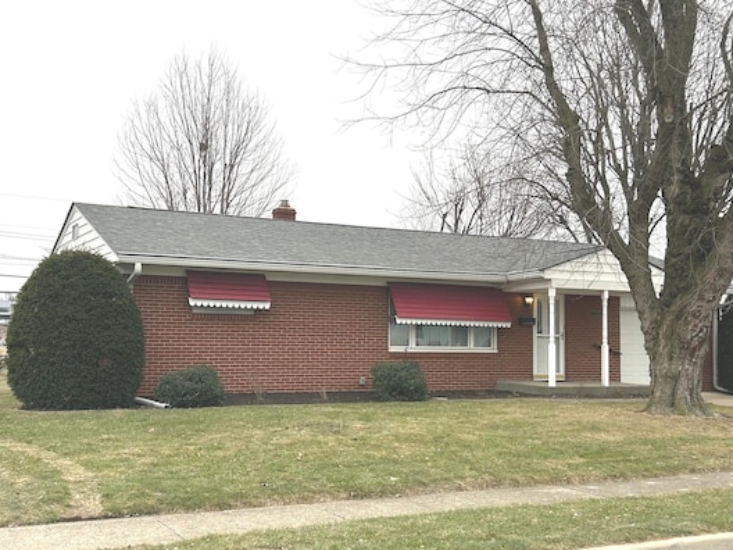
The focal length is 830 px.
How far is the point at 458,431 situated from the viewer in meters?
12.2

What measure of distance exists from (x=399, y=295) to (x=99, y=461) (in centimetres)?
999

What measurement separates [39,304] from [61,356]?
3.27 feet

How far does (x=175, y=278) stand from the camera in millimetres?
16602

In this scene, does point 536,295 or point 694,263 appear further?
point 536,295

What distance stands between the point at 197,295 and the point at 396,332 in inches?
193

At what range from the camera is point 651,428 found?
13.1m

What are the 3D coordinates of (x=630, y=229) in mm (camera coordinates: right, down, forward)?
(4966, -846, 15513)

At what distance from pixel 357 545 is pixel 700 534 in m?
3.10

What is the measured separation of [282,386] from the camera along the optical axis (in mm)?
17546

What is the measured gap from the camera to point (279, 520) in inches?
298

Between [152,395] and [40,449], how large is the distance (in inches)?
240

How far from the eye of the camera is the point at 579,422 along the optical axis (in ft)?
43.8

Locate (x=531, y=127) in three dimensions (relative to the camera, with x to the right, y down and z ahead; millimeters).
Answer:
(3091, -2776, 15556)

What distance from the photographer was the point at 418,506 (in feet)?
27.2

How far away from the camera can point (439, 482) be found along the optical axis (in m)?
9.29

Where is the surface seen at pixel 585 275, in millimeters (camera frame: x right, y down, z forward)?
(5139, 18, 19418)

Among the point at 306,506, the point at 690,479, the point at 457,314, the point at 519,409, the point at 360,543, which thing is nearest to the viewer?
the point at 360,543

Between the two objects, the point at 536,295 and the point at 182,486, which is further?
the point at 536,295

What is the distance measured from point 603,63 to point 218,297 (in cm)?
852

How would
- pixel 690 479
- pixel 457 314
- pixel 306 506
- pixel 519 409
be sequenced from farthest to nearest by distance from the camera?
pixel 457 314
pixel 519 409
pixel 690 479
pixel 306 506

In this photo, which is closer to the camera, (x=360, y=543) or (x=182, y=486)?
(x=360, y=543)

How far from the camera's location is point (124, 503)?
25.6ft
